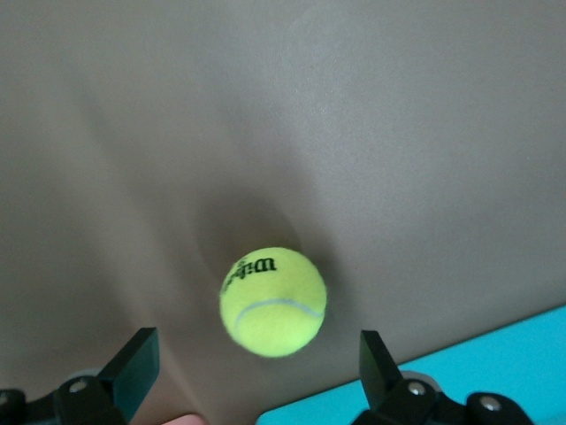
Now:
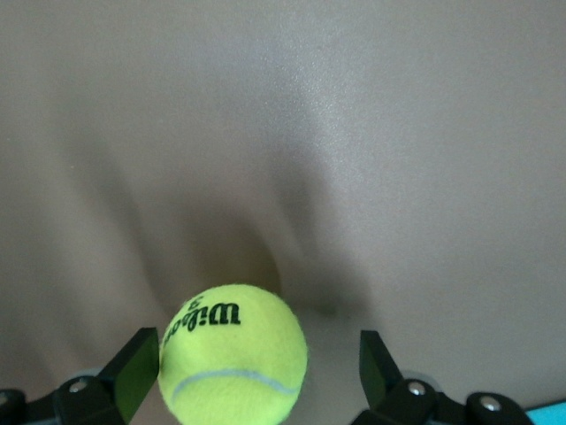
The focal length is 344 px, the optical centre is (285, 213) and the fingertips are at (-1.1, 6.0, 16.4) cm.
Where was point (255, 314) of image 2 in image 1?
[286, 264]
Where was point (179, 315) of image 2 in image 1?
[231, 272]
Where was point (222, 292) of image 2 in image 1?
[260, 252]
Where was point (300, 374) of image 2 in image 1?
[322, 303]
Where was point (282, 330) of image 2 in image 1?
[306, 273]
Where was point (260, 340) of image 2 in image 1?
[292, 279]
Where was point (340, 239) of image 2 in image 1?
[342, 208]
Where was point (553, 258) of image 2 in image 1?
[508, 206]
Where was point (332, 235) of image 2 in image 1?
[336, 206]
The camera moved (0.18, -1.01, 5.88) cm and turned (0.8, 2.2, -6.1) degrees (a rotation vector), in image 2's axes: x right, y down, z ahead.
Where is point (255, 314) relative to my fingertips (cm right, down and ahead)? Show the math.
Same point in image 1: (286, 264)
Lens distortion: small
Without the rotation = (286, 264) rotated by (-0.8, -2.2, 6.1) degrees = (267, 268)
Shift in y = 268 − 314 = -46 px
Pixels from centre = 268 − 213 = 55 px
Depth = (focal length × move down − pixels from centre × move ahead) / shift = (344 × (-1.01) − 55 × 5.88) / (-46) = (-347.44 − 323.4) / (-46) = -670.84 / (-46) = 14.6 cm
Right of the camera = (x − centre x) × depth / focal length = (255 − 285) × 14.6 / 344 = -1.3 cm
Down from the camera = (y − centre y) × depth / focal length = (314 − 213) × 14.6 / 344 = 4.3 cm
Offset = (right, down, depth) − fingertips = (-1.3, 4.3, 14.6) − (-1.1, 6.0, 16.4) = (-0.2, -1.7, -1.8) cm
Between the fingers? no
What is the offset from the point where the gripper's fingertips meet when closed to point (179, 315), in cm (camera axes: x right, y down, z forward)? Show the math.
Same point in image 1: (231, 272)
Lens distortion: small
Without the rotation = (231, 272) rotated by (-0.8, -2.2, 6.1) degrees = (211, 271)
Shift in y = 271 − 315 = -44 px
Pixels from centre = 271 − 213 = 58 px
Depth = (focal length × move down − pixels from centre × move ahead) / shift = (344 × (-1.01) − 58 × 5.88) / (-44) = (-347.44 − 341.04) / (-44) = -688.48 / (-44) = 15.6 cm
Right of the camera = (x − centre x) × depth / focal length = (179 − 285) × 15.6 / 344 = -4.8 cm
Down from the camera = (y − centre y) × depth / focal length = (315 − 213) × 15.6 / 344 = 4.6 cm
Offset = (right, down, depth) − fingertips = (-4.8, 4.6, 15.6) − (-1.1, 6.0, 16.4) = (-3.7, -1.4, -0.8) cm
Between the fingers? maybe
